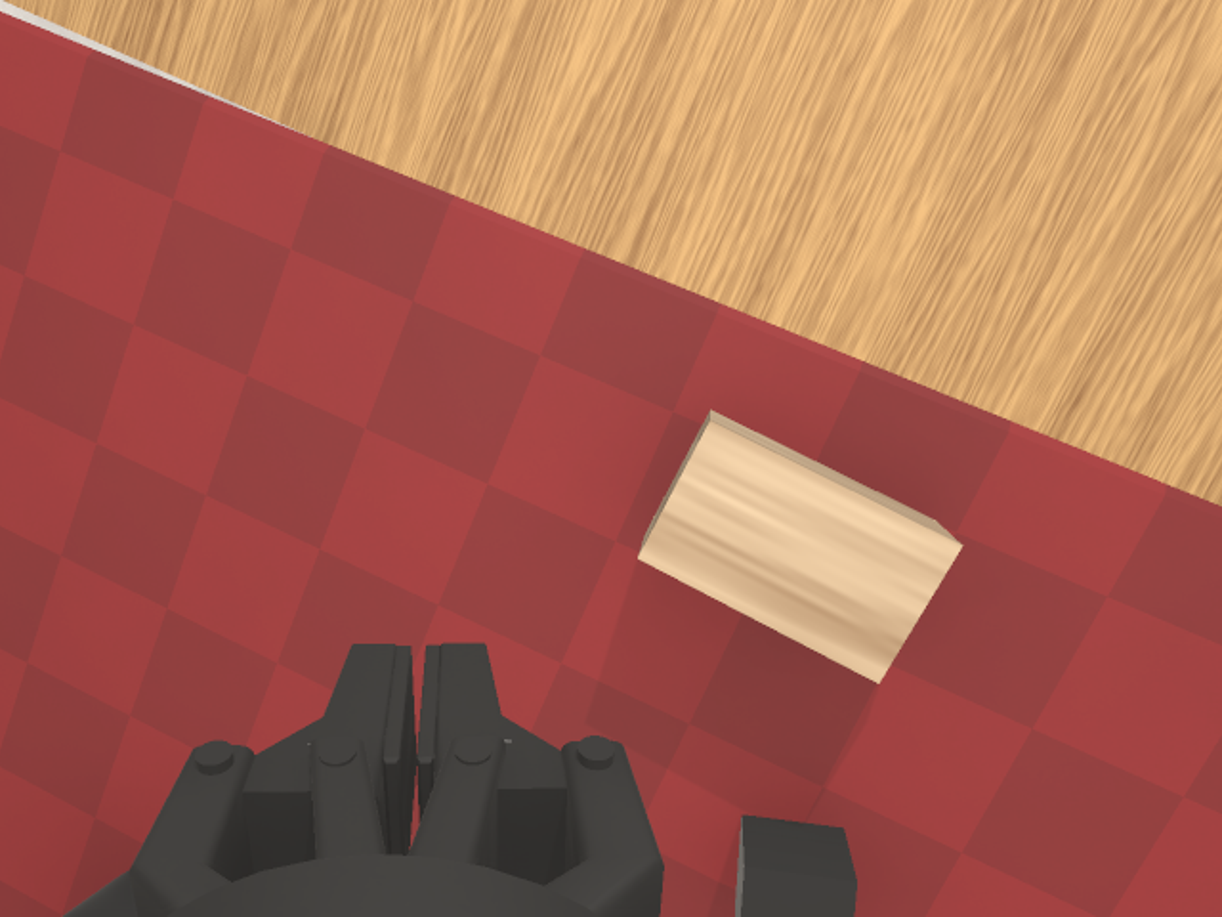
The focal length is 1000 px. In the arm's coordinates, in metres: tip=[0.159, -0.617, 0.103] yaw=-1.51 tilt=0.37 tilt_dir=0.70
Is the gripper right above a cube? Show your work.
Cube: pixel (793, 870)
Going straight down, the gripper lands at: (501, 597)
Offset right in the image: about 0.059 m
Offset up in the image: about -0.043 m
Image right, in the arm's axes = (cos(yaw), sin(yaw)) = (cos(-1.51), sin(-1.51)) = (0.061, -0.998)
Image up, in the arm's axes = (-sin(yaw), cos(yaw)) = (0.998, 0.061)
Move = offset right * image right + offset up * image up = 0.059 * (0.061, -0.998) + (-0.043) * (0.998, 0.061) = (-0.039, -0.062) m
Target = tip + move = (0.159, -0.617) + (-0.039, -0.062) = (0.120, -0.679) m
Length of the move = sqrt((-0.039)^2 + (-0.062)^2) = 0.073 m
Lined up (within 0.02 m)? 0.073 >= 0.02, so no
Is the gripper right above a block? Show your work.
Block: pixel (799, 547)
Going straight down, the gripper lands at: (501, 597)
Offset right in the image: about 0.057 m
Offset up in the image: about 0.019 m
Image right, in the arm's axes = (cos(yaw), sin(yaw)) = (cos(-1.51), sin(-1.51)) = (0.061, -0.998)
Image up, in the arm's axes = (-sin(yaw), cos(yaw)) = (0.998, 0.061)
Move = offset right * image right + offset up * image up = 0.057 * (0.061, -0.998) + 0.019 * (0.998, 0.061) = (0.022, -0.056) m
Target = tip + move = (0.159, -0.617) + (0.022, -0.056) = (0.181, -0.673) m
Length of the move = sqrt(0.022^2 + (-0.056)^2) = 0.060 m
Lined up (within 0.02 m)? 0.060 >= 0.02, so no
